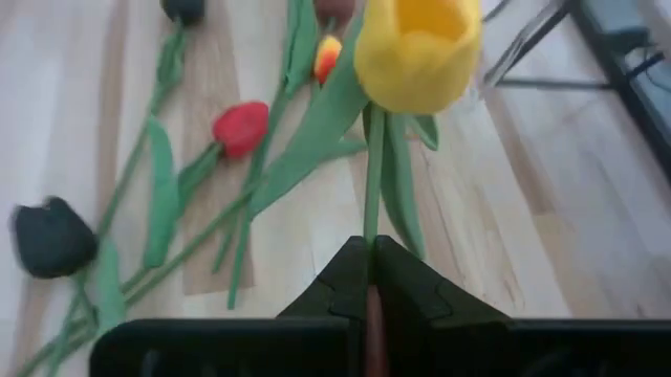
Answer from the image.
So how far away from us is point <7, 157> in this picture?
a. 16.9 inches b. 8.9 inches c. 4.7 inches
b. 8.9 inches
Point <115, 191> or point <582, 237>, farther from camera?
a. point <115, 191> b. point <582, 237>
b. point <582, 237>
Find which of point <538, 279> and point <622, 30> lies farther from the camera.
a. point <538, 279> b. point <622, 30>
b. point <622, 30>
